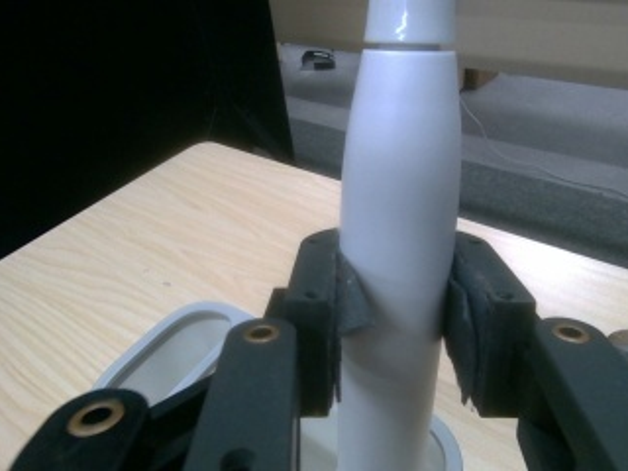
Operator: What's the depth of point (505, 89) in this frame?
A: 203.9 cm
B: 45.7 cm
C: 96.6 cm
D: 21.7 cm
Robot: A: 203.9 cm
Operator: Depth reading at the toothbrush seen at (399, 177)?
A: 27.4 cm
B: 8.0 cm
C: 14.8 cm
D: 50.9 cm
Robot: B: 8.0 cm
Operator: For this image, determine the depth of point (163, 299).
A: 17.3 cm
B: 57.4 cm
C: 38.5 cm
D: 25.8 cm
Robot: C: 38.5 cm
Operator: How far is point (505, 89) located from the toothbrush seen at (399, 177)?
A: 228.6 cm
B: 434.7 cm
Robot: A: 228.6 cm
